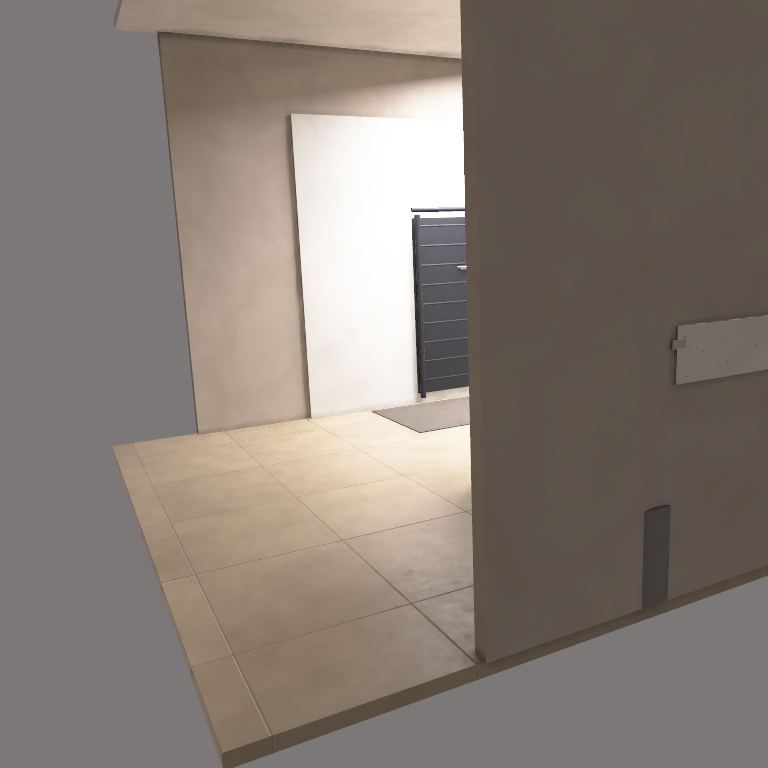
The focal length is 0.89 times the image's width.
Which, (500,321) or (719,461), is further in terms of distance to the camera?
(719,461)

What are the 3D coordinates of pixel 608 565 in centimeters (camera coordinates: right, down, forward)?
(68.7, 55.6, 210.1)

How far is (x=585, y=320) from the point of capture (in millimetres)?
1917

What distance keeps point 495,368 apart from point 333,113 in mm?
3518

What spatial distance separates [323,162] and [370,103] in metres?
0.57

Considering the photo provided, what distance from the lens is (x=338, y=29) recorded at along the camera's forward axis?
4.32m

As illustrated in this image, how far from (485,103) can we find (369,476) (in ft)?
7.56

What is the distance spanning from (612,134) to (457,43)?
10.883 feet

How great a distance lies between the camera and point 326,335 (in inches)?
193.99

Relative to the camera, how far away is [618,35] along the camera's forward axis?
5.974 ft

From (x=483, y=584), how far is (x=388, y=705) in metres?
0.41

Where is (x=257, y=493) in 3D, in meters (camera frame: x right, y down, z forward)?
(-0.636, 0.550, 3.450)

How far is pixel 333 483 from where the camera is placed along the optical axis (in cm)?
354.8

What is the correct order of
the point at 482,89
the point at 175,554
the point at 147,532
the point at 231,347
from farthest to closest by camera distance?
the point at 231,347
the point at 147,532
the point at 175,554
the point at 482,89

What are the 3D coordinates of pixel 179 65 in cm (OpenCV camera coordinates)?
(-127.3, -198.3, 427.4)

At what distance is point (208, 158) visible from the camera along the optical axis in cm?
443.1

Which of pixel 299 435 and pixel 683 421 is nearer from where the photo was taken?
pixel 683 421

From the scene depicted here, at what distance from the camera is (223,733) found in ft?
5.61

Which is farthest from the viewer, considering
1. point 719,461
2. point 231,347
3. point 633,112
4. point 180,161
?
point 231,347

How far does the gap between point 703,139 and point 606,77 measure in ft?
1.32

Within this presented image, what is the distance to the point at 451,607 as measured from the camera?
2263 millimetres

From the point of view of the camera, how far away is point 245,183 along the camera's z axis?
4556 mm

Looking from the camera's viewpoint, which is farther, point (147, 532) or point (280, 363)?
point (280, 363)
